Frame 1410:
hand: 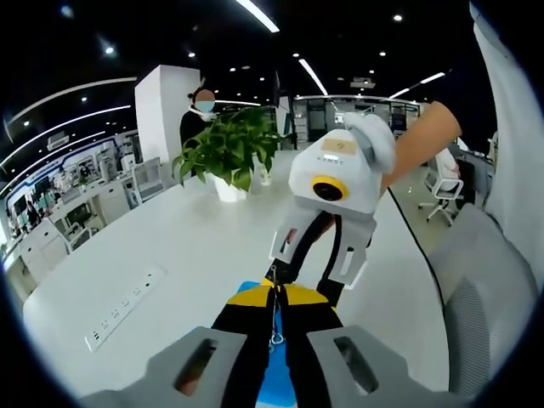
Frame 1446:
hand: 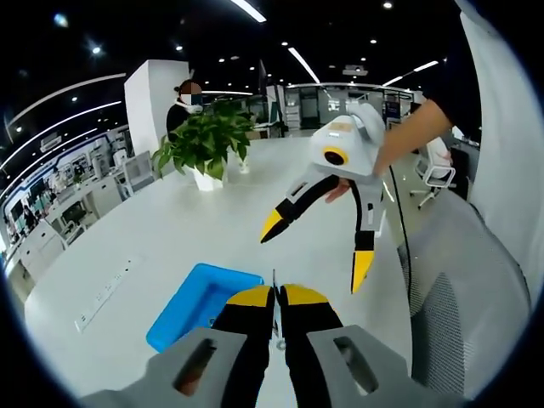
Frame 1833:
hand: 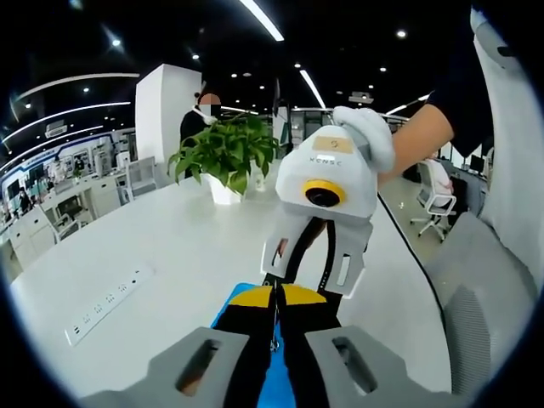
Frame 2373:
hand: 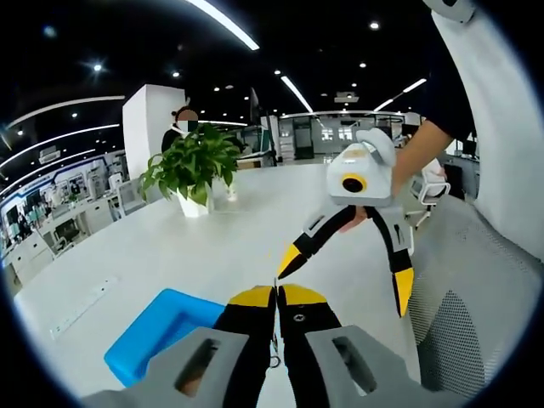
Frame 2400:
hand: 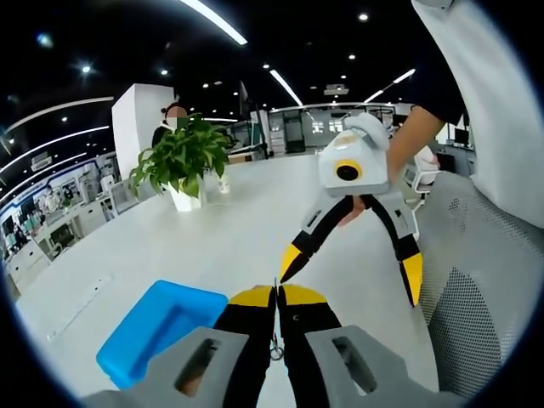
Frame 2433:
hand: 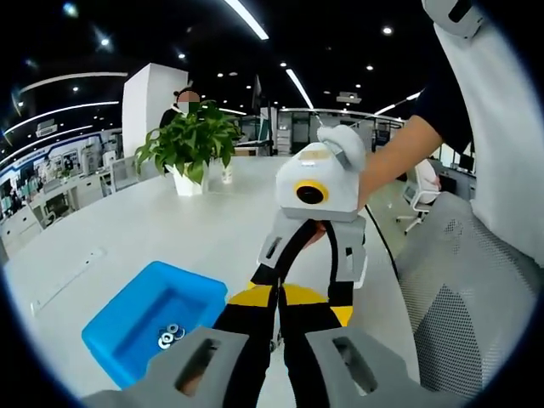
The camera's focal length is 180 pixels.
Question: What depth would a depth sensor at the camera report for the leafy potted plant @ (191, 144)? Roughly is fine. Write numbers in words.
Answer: forty-four centimetres

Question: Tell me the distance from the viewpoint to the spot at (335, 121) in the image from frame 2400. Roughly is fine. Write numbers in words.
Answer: four hundred eighty-nine centimetres

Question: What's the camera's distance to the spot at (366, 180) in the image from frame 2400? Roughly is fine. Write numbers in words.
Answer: sixteen centimetres

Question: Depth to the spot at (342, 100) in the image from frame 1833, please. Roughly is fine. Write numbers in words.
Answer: four hundred sixty-eight centimetres

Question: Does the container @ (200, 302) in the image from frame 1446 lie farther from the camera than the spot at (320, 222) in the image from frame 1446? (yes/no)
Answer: no

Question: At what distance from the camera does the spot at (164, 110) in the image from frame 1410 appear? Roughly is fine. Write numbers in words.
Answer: two hundred twenty-four centimetres

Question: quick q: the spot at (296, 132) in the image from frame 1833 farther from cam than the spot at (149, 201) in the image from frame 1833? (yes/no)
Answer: yes

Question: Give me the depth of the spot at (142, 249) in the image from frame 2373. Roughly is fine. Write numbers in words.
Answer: forty-two centimetres

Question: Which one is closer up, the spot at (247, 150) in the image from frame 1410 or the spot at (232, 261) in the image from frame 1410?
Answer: the spot at (232, 261) in the image from frame 1410

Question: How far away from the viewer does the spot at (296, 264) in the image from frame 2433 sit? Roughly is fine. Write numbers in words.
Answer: twenty-eight centimetres

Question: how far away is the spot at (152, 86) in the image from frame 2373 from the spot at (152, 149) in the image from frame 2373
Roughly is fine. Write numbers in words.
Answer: one hundred twenty-one centimetres

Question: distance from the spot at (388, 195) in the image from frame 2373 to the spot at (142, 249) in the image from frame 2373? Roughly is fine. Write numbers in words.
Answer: sixty centimetres

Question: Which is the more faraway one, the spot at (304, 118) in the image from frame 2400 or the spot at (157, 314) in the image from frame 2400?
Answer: the spot at (304, 118) in the image from frame 2400

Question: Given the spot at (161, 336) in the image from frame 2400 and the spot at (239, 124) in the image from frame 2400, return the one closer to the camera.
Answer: the spot at (161, 336) in the image from frame 2400

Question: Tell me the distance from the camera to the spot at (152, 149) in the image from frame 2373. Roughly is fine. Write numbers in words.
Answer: two hundred thirty-nine centimetres

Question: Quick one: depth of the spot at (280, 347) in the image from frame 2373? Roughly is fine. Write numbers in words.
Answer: seventeen centimetres

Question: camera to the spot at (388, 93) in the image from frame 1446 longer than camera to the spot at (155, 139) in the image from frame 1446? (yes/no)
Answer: yes

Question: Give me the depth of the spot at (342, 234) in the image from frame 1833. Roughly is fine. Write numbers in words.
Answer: fourteen centimetres

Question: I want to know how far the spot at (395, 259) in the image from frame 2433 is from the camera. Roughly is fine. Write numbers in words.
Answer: twenty-seven centimetres

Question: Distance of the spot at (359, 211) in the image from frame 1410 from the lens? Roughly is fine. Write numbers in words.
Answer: thirteen centimetres

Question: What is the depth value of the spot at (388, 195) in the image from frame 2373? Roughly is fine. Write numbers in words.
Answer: sixteen centimetres

